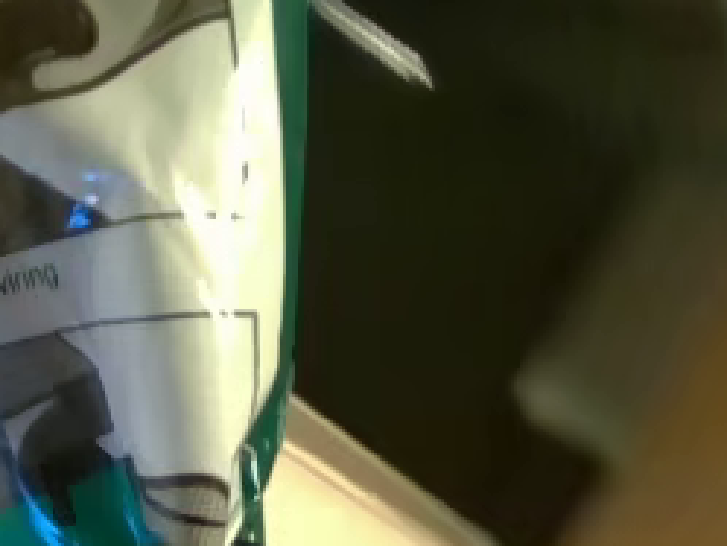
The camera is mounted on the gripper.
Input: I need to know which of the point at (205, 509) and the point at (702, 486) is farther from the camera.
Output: The point at (702, 486).
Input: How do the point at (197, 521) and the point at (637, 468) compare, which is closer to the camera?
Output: The point at (197, 521).
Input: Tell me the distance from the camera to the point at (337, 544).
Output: 20.1 in.
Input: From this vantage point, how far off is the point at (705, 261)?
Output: 33.1 in.
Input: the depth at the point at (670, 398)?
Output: 31.2 in.
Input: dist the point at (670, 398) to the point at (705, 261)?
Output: 4.9 in.
